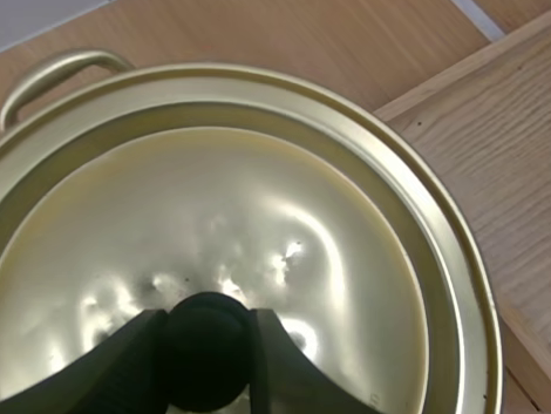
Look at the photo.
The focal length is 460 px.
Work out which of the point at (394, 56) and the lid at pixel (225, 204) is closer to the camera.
the lid at pixel (225, 204)
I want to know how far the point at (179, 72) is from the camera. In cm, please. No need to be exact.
16 centimetres
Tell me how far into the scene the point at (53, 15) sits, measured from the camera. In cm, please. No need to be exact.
26 centimetres
